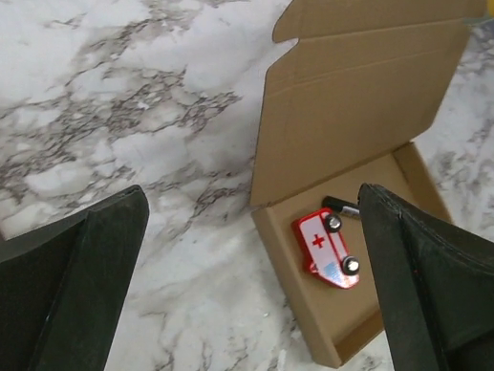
required jaw opening for the small red toy ambulance: 3.8 cm
the small red toy ambulance overall length: 6.6 cm
depth at the small red toy ambulance: 31.5 cm
